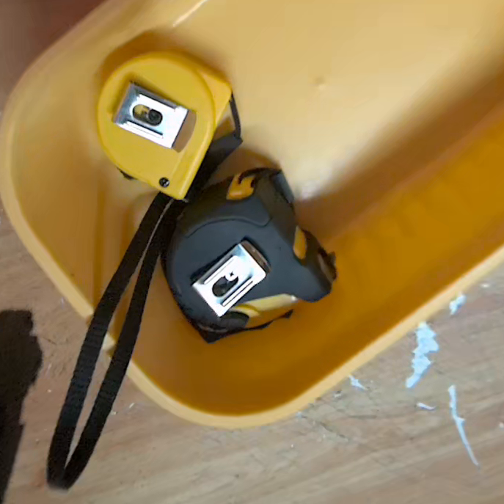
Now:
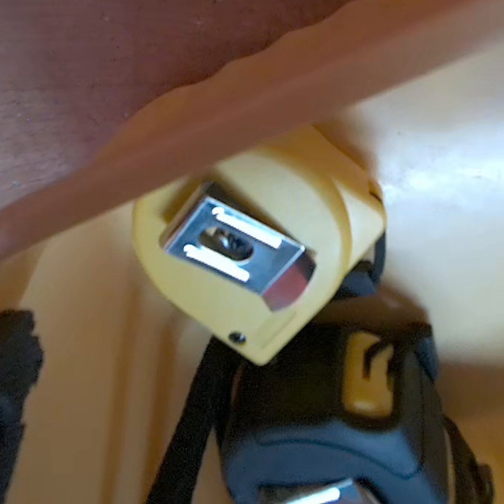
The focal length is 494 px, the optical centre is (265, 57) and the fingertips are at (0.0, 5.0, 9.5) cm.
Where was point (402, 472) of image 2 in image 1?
[262, 223]
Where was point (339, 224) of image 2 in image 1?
[205, 91]
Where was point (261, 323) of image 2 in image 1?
[176, 168]
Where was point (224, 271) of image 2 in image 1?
[149, 136]
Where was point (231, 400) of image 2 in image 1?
[170, 235]
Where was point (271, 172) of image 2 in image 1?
[162, 66]
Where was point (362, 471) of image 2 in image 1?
[243, 233]
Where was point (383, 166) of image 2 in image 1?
[231, 76]
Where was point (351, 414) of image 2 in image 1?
[231, 199]
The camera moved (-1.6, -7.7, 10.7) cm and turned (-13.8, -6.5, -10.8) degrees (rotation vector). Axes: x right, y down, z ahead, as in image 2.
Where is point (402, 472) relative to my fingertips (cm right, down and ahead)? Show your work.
Same point in image 1: (262, 223)
Lens distortion: small
Corrected for the turn = (262, 223) rotated by (13.8, 6.5, 10.8) degrees = (298, 101)
Shift in y = 101 - 472 = -371 px
Pixels from centre = 101 - 57 = 44 px
Depth = (focal length * move down - pixels from centre * move ahead) / shift = (494 * (-7.7) - 44 * 10.7) / (-371) = (-3803.8 - 470.8) / (-371) = -4274.6 / (-371) = 11.5 cm
Right of the camera ≈ 3.2 cm
Down from the camera ≈ 9.1 cm
From the fingertips = (right, down, depth) - fingertips = (3.2, 9.1, 11.5) - (0.0, 5.0, 9.5) = (3.2, 4.1, 2.0) cm
Between the fingers? no
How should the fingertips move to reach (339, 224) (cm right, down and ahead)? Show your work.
Same point in image 1: (205, 91)
Lens distortion: small
Corrected for the turn = (205, 91) rotated by (13.8, 6.5, 10.8) degrees = (267, -35)
Shift in y = -35 - 224 = -259 px
Pixels from centre = -35 - 57 = -92 px
Depth = (focal length * move down - pixels from centre * move ahead) / shift = (494 * (-7.7) - (-92) * 10.7) / (-259) = (-3803.8 - (-984.4)) / (-259) = -2819.4 / (-259) = 10.9 cm
Right of the camera ≈ 1.6 cm
Down from the camera ≈ 3.4 cm
From the fingertips = (right, down, depth) - fingertips = (1.6, 3.4, 10.9) - (0.0, 5.0, 9.5) = (1.6, -1.6, 1.4) cm
Between the fingers? no
